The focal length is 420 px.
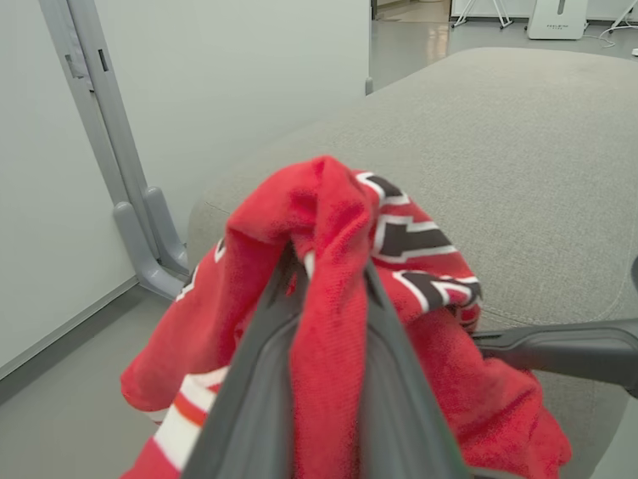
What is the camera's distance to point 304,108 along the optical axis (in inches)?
45.99

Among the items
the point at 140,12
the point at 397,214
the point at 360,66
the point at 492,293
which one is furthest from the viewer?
the point at 360,66

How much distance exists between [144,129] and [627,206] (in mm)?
753

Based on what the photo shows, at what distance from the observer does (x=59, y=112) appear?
2.062 ft

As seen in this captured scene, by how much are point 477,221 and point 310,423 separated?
15.93 inches

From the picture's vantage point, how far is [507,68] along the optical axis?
871 mm

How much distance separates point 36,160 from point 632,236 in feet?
2.60

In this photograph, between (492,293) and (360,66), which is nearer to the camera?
(492,293)

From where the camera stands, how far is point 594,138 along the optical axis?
57.5cm

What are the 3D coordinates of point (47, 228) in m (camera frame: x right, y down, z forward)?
(-0.440, -0.018, 0.659)

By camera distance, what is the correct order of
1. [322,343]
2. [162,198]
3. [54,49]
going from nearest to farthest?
[322,343]
[54,49]
[162,198]

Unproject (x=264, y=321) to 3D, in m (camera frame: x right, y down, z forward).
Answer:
(-0.010, 0.015, 0.078)

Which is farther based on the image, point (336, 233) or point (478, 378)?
point (478, 378)

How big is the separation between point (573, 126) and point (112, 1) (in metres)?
0.75

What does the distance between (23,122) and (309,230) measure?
688mm

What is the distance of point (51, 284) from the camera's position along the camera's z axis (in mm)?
692

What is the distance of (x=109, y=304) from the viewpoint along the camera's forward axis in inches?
34.52

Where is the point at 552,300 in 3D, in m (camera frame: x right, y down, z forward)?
(0.203, 0.053, 0.365)

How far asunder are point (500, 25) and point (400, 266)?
418.1 cm

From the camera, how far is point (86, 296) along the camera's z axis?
0.75 metres

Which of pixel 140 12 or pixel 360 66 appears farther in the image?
pixel 360 66

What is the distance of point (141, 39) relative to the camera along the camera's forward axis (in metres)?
0.71

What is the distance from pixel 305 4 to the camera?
1.05m
